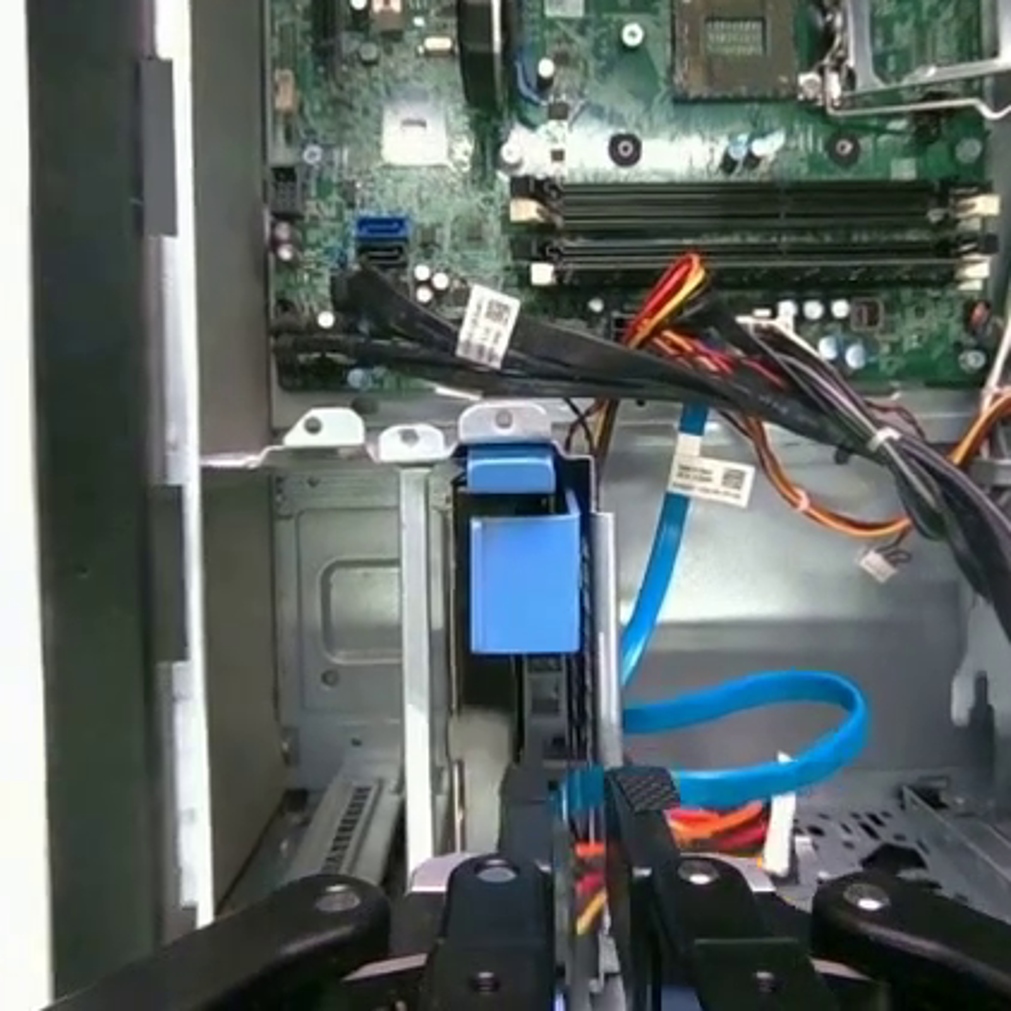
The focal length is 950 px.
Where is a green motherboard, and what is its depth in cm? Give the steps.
Pixel: (652, 118)
Edges: (269, 123), (981, 123)
Size in the image = 981 − 269 = 712 px
True size ≈ 24.1 cm
Distance from the camera = focal length × true size / size in the image = 950 × 24.1 / 712 = 32.2 cm
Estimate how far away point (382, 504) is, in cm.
33.1
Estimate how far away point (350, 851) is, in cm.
26.8
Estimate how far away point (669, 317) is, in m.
0.27
